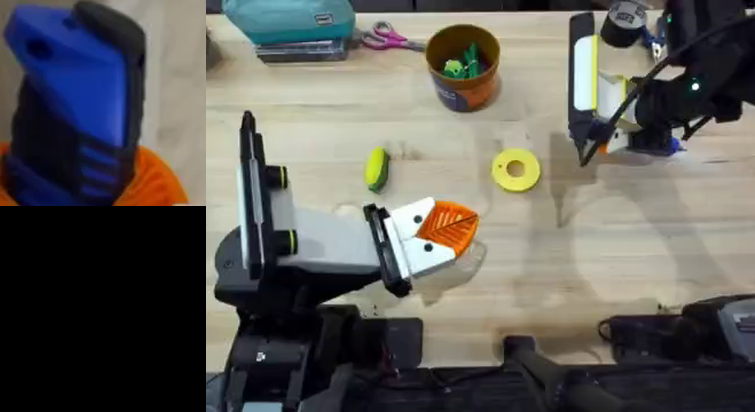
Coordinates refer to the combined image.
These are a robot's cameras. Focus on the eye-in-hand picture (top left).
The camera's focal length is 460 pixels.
In this picture, how far from the camera is the screwdriver @ <76, 103>?
A) 1.9 centimetres
B) 3.8 centimetres
C) 15.3 centimetres
D) 7.7 centimetres
-> C
What's the camera's distance to the spot at <129, 142>?
A) 56.3 centimetres
B) 37.3 centimetres
C) 24.7 centimetres
D) 16.3 centimetres
-> D
For this image, determine the depth of the spot at <75, 66>.
A) 10.4 centimetres
B) 7.3 centimetres
C) 14.8 centimetres
-> C
